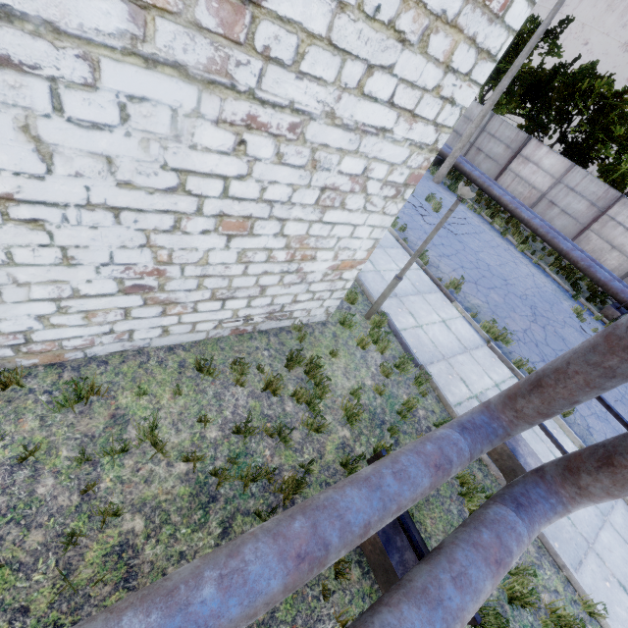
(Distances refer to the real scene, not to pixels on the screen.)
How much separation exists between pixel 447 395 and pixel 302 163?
551 centimetres

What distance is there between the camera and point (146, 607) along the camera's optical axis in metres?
2.19

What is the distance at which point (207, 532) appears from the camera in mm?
3590

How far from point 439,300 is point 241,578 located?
8.28 m

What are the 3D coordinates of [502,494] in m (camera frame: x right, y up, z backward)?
(2.50, -2.38, -4.15)

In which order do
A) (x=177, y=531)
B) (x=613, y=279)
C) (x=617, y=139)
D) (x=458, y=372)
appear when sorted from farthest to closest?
(x=617, y=139), (x=613, y=279), (x=458, y=372), (x=177, y=531)

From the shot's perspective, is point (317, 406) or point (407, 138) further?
point (317, 406)

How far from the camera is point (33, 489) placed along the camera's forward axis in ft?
10.7

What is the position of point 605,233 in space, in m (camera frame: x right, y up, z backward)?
(14.61, 4.05, -15.72)

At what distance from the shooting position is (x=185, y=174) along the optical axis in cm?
300

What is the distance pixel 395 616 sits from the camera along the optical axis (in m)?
2.72

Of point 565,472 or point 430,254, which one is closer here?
point 565,472

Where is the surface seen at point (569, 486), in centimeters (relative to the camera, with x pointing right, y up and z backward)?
(318, -214, -390)

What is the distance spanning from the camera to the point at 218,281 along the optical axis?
4.31m

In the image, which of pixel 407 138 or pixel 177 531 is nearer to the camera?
pixel 177 531

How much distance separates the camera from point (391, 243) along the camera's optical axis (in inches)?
408

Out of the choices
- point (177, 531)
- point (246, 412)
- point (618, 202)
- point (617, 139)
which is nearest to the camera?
point (177, 531)

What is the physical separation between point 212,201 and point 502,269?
1302 centimetres

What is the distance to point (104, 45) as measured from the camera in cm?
210

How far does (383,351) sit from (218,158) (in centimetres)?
485

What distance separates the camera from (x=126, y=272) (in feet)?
11.6

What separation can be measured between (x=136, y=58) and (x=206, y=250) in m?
1.91

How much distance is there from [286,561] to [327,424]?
6.97 feet
